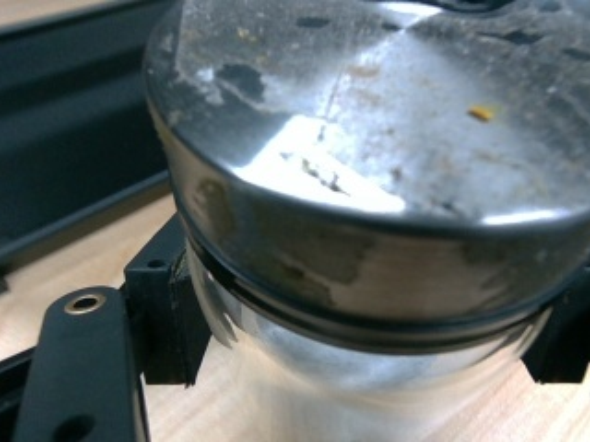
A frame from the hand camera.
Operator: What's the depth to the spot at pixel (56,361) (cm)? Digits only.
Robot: 6.0
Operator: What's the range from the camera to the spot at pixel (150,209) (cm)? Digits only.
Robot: 17.7
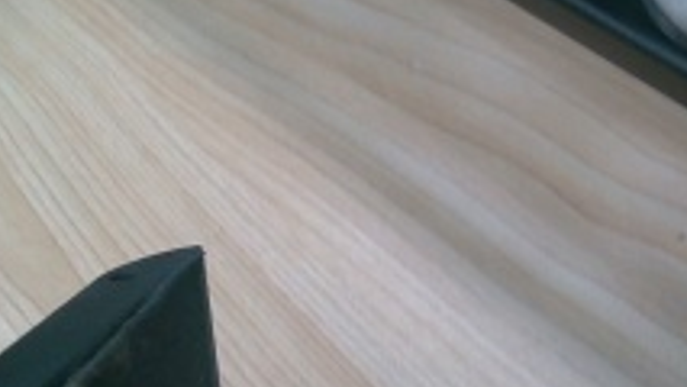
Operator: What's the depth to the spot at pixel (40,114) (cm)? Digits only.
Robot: 21.1
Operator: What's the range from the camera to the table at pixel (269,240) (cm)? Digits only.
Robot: 17.7
